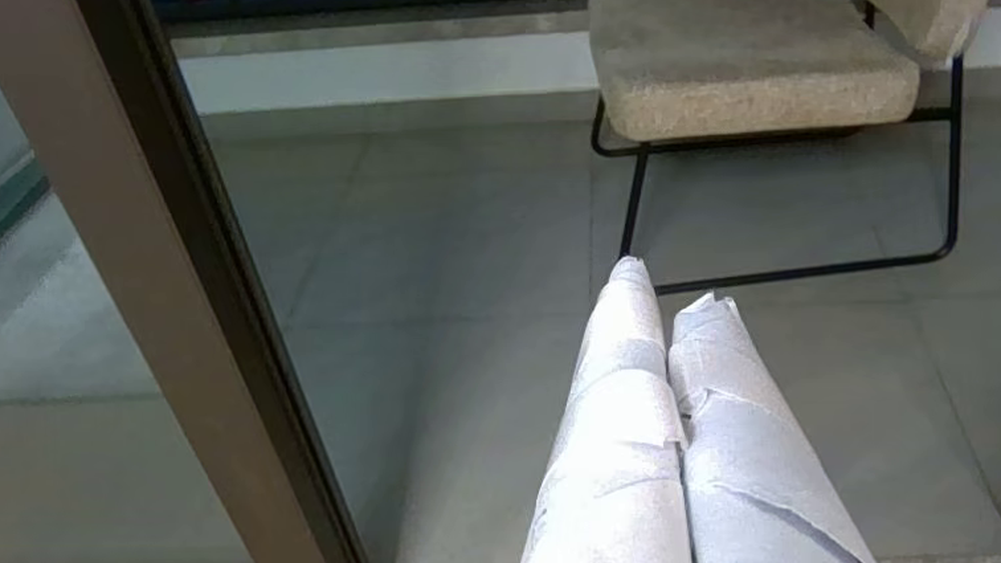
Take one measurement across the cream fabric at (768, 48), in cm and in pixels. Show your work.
Physical span ≈ 52.0 cm
Opposite edges: (594, 62), (882, 40)
Span in the image = √((882 − 594)² + (62 − 40)²) = 289 px
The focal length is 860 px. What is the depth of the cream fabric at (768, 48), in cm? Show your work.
Distance = focal length × physical span / span in the image = 860 × 52.0 / 289 = 154.7 cm
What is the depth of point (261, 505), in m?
0.92
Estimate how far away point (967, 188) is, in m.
1.88
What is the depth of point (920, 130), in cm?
204.2
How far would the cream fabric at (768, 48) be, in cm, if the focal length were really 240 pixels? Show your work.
Distance = focal length × physical span / span in the image = 240 × 52.0 / 289 = 43.2 cm
